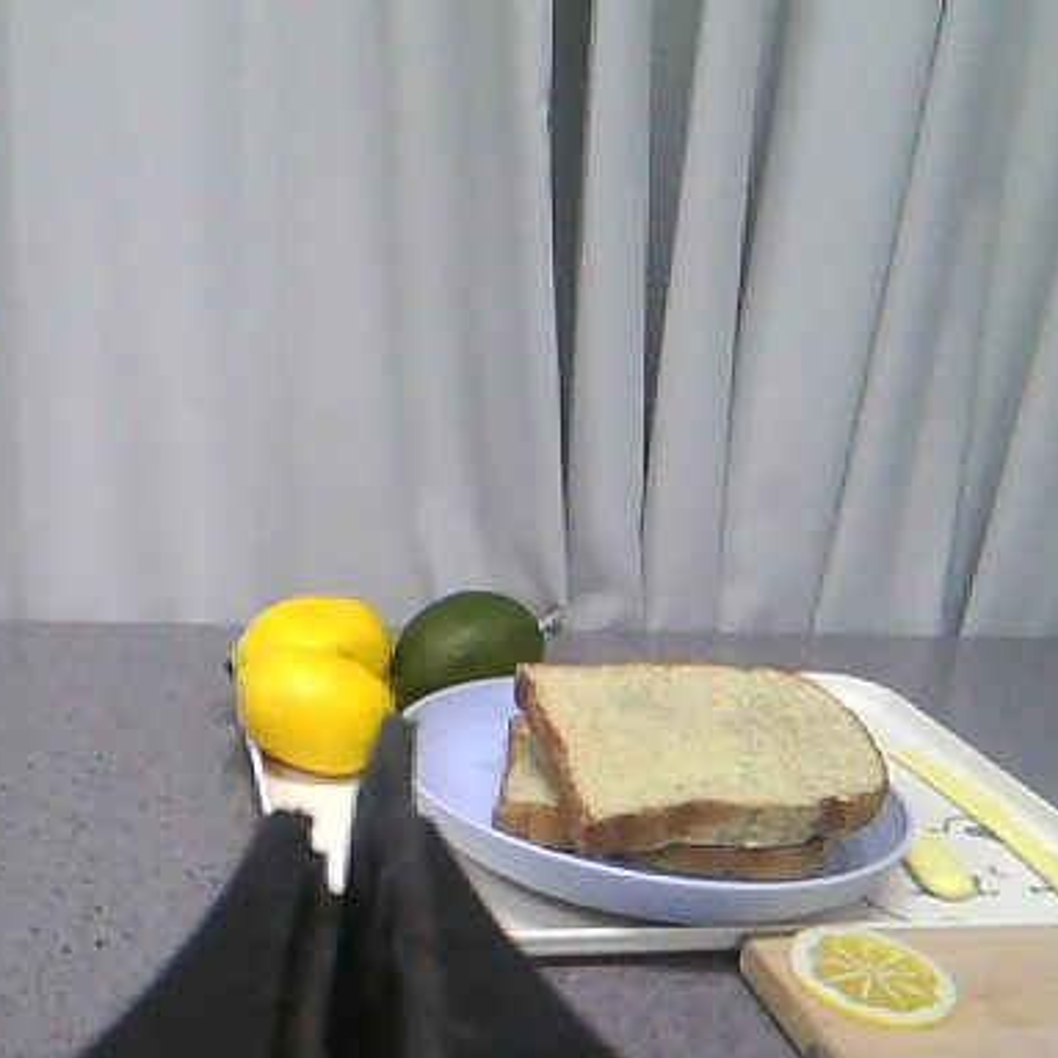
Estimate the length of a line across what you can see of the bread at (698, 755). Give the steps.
Actual size ≈ 14.0 cm
Opposite edges: (544, 760), (878, 751)
Size in the image = √((878 − 544)² + (760 − 751)²) = 334 px
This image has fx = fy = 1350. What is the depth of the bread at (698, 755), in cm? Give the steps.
Depth = focal length × actual size ÷ size in the image = 1350 × 14.0 ÷ 334 = 56.6 cm
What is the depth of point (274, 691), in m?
0.616
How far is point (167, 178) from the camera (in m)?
0.744
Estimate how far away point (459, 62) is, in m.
0.743
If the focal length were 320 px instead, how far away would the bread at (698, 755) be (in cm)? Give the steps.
Depth = focal length × actual size ÷ size in the image = 320 × 14.0 ÷ 334 = 13.4 cm
